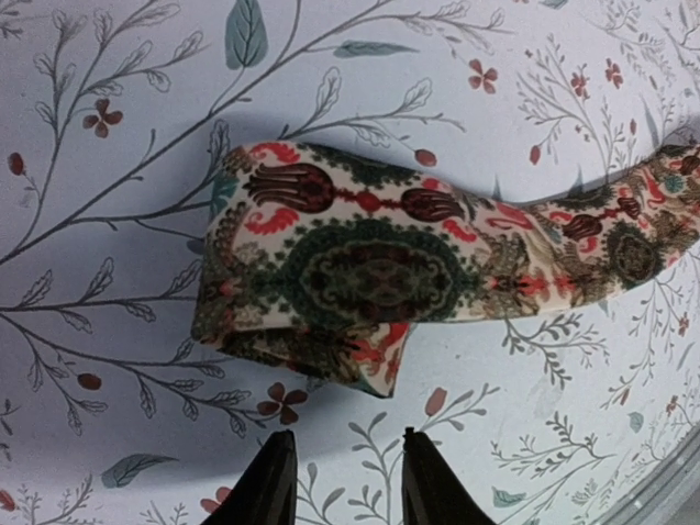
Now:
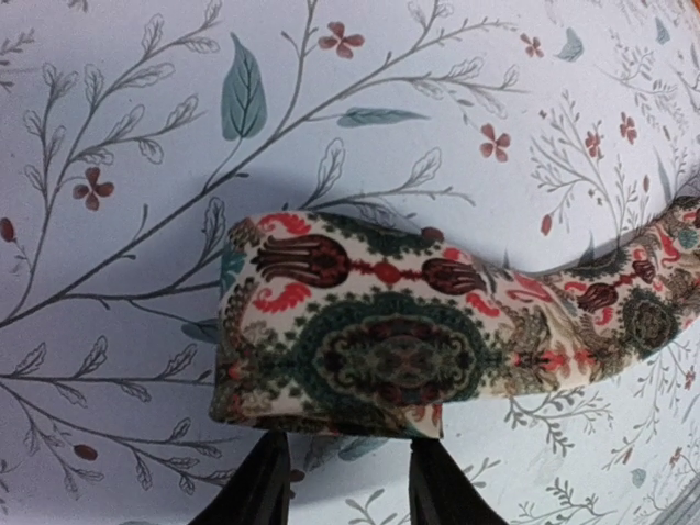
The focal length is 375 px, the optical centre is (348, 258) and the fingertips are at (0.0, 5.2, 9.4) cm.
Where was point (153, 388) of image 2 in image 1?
[158, 306]
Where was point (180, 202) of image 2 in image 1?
[187, 126]
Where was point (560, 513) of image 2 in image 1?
[561, 451]
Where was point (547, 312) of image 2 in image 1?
[527, 239]
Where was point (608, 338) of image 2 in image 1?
[591, 265]
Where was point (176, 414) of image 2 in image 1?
[180, 333]
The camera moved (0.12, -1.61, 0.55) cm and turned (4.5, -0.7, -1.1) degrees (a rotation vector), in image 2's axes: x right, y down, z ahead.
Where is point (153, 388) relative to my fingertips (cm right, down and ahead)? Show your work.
Match in image 1: (158, 306)
Lens distortion: too large to triangulate
Depth by eye: about 9.2 cm
Right of the camera: about -5.5 cm
Down from the camera: about 3.7 cm
Offset = (right, down, depth) - fingertips = (-5.5, 3.7, 9.2) - (0.0, 5.2, 9.4) = (-5.5, -1.5, -0.2) cm
Between the fingers? no
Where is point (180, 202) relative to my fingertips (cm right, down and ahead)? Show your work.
Match in image 1: (187, 126)
Lens distortion: too large to triangulate
Depth by eye: about 9.4 cm
Right of the camera: about -4.5 cm
Down from the camera: about -1.5 cm
Offset = (right, down, depth) - fingertips = (-4.5, -1.5, 9.4) - (0.0, 5.2, 9.4) = (-4.5, -6.7, 0.0) cm
Between the fingers? no
